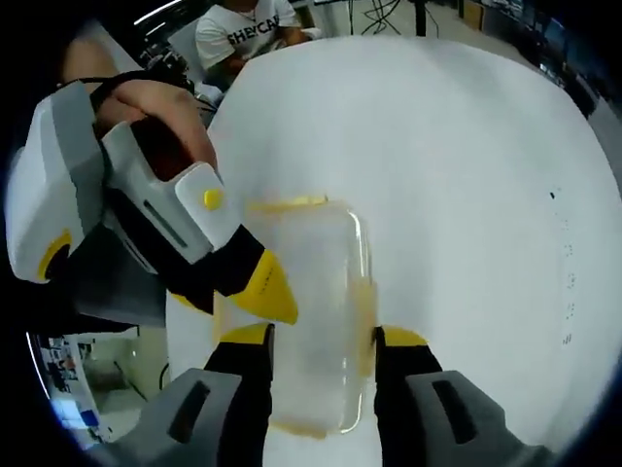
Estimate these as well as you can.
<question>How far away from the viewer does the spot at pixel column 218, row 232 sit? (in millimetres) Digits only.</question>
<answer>67</answer>
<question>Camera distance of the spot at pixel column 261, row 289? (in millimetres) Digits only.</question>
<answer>91</answer>
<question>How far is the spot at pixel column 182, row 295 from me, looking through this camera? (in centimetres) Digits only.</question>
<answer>11.7</answer>
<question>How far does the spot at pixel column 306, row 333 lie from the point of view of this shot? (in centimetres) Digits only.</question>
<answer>18.8</answer>
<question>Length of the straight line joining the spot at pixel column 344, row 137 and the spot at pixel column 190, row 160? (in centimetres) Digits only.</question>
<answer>21.3</answer>
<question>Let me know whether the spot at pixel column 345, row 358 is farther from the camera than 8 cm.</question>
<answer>Yes</answer>
